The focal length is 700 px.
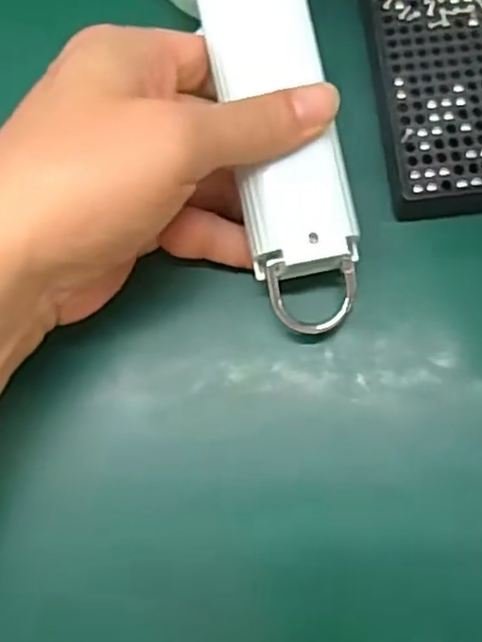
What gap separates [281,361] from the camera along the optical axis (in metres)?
0.28

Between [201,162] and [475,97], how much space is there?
132 mm

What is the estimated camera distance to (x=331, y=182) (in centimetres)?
25.0

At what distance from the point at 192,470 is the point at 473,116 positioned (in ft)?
0.59

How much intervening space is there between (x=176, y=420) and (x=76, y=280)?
7.5cm

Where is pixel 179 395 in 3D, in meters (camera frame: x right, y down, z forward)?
(-0.024, 0.029, 0.280)

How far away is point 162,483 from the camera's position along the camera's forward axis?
0.27m

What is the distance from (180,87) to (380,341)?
0.12 m

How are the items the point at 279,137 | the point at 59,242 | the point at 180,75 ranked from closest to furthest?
the point at 59,242
the point at 279,137
the point at 180,75

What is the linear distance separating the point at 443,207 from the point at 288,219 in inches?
2.80

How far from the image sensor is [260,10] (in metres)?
0.25

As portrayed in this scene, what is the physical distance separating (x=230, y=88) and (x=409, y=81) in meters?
0.08

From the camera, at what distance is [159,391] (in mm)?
281

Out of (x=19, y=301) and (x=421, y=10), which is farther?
(x=421, y=10)

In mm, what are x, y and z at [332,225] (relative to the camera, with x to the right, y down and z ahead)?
(33, -34, 249)

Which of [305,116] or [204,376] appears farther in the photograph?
[204,376]

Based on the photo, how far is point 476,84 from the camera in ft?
0.91

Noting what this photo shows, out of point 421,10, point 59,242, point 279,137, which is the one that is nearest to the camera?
point 59,242

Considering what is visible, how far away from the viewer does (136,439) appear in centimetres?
27.6

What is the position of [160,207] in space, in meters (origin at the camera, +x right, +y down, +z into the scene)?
(-0.025, -0.035, 0.218)

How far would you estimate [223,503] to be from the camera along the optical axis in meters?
0.27

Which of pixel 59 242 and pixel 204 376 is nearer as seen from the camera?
pixel 59 242

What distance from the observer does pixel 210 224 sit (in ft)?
0.89
